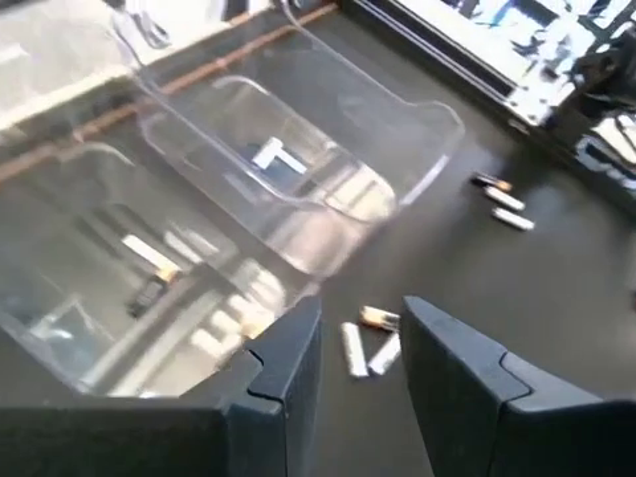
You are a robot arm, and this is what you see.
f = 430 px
**If the image is cropped to the columns between its right edge and the white battery seen at x=353, y=346's center, is the dark copper-tipped battery seen at x=485, y=180's center inside the crop?**
yes

**Turning the camera which way, right or left, would succeed in moving the dark copper-tipped battery seen at x=485, y=180 toward the centre of the frame?**
right

